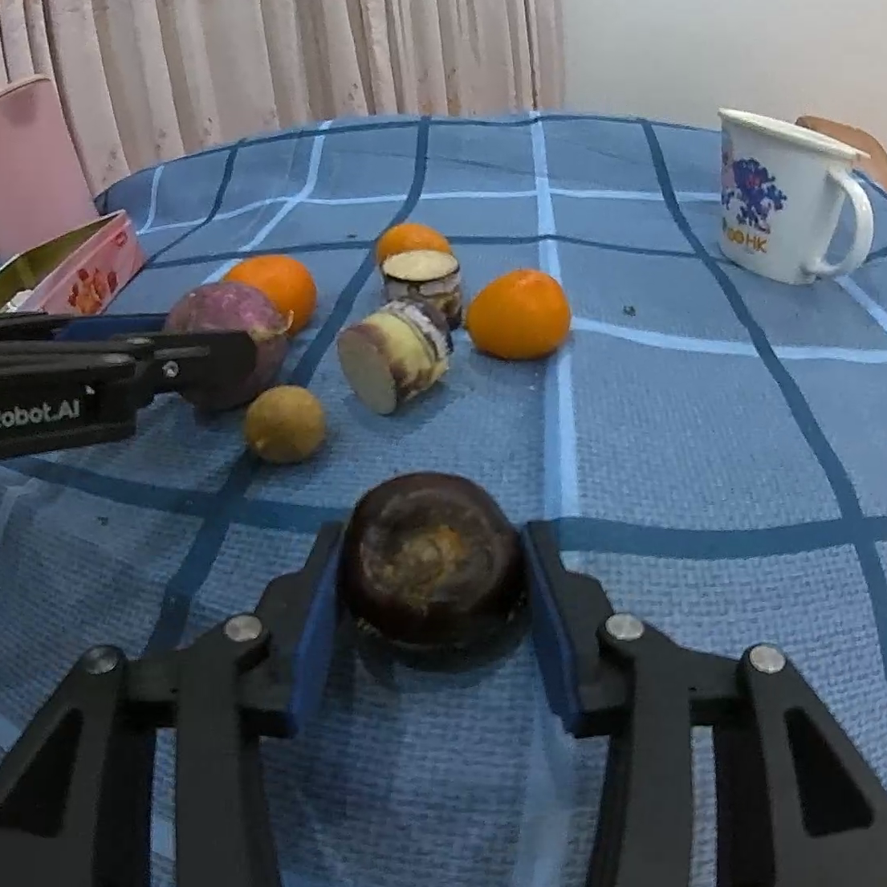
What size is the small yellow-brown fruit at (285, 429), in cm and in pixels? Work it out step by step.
Physical size ≈ 2.6 cm
Edge pixels: (285, 384), (285, 465)
Size in the image = 465 − 384 = 81 px
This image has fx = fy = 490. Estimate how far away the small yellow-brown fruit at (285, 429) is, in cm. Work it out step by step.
Depth = focal length × physical size / size in the image = 490 × 2.6 / 81 = 15.7 cm
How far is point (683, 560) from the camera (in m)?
0.118
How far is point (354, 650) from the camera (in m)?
0.109
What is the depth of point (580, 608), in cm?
8.2
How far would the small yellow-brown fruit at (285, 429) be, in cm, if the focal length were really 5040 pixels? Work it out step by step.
Depth = focal length × physical size / size in the image = 5040 × 2.6 / 81 = 161.8 cm
